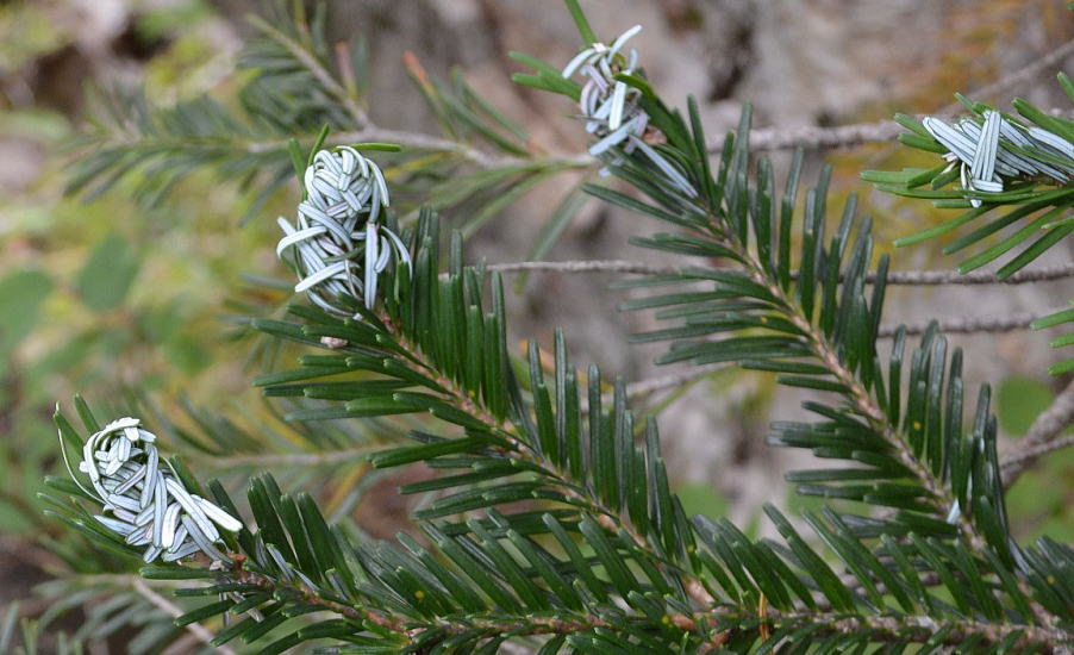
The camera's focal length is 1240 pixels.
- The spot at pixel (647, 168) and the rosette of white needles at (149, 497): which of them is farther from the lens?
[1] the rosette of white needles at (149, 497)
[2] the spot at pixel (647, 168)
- 2
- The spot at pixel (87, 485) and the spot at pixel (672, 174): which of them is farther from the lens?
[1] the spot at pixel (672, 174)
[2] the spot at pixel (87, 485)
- 1
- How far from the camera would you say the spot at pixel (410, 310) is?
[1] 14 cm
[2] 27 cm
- 2
